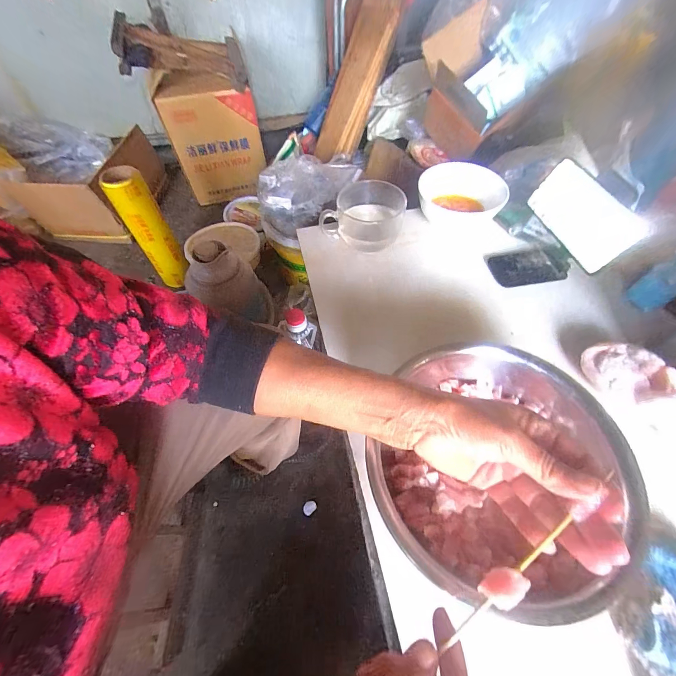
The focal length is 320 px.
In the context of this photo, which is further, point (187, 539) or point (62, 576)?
point (187, 539)

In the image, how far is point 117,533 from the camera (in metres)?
0.242

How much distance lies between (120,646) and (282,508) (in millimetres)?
337

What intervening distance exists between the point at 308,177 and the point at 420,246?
40.6 centimetres

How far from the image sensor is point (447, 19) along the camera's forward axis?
25.43 inches

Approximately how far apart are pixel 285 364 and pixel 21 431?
0.167m

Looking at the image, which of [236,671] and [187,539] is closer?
[236,671]

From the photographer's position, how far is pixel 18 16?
74.2cm

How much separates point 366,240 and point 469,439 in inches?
14.24

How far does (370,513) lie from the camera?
333mm

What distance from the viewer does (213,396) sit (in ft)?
0.988

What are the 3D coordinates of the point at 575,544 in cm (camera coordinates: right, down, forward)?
(14.4, 12.6, 19.4)

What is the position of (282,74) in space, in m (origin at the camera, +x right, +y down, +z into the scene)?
(-0.187, -0.898, 1.088)

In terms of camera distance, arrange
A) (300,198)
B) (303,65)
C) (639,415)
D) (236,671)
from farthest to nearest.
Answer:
(303,65) → (300,198) → (236,671) → (639,415)

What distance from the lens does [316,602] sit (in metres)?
0.621

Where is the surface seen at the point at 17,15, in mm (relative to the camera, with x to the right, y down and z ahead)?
(-739, -742, 736)

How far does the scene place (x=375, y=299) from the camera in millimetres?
548

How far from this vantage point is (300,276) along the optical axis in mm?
893

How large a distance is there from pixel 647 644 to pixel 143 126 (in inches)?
57.95

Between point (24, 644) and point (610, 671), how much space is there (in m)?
0.422

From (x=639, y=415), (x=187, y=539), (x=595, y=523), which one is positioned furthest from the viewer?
(x=187, y=539)

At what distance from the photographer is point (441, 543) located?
28.4 cm

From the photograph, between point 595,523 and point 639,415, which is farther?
point 639,415
